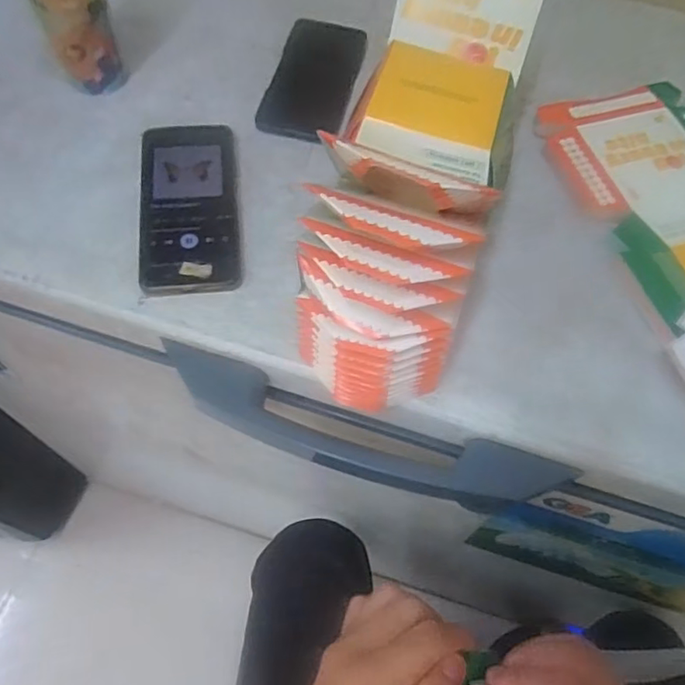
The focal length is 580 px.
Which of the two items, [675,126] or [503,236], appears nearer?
[503,236]

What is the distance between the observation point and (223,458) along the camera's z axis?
74.6 centimetres

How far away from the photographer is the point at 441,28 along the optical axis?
45.8 cm

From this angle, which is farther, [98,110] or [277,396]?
[98,110]

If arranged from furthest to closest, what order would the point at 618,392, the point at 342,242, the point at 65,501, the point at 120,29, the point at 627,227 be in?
the point at 65,501, the point at 120,29, the point at 627,227, the point at 618,392, the point at 342,242

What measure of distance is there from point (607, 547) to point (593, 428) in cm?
19.4

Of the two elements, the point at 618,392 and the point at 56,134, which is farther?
the point at 56,134

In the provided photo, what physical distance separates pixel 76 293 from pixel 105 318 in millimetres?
29

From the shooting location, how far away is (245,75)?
1.937 feet

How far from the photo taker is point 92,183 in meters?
0.522

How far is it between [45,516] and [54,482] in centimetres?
7.8

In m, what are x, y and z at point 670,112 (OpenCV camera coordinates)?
(0.327, -0.228, 0.571)

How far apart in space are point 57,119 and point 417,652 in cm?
54.6

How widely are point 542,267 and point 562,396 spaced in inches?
4.66

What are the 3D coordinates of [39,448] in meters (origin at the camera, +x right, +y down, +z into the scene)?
(-0.512, 0.182, 0.999)

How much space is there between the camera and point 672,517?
45.0 cm

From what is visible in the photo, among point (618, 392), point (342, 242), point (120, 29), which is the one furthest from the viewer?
point (120, 29)

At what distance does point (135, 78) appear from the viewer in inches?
23.10

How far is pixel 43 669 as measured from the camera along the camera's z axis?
1106mm

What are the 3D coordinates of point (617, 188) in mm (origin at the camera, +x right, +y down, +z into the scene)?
(253, -140, 526)

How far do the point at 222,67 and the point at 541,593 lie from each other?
37.81 inches

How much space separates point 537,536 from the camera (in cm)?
59.0

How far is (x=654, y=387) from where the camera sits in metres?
0.437
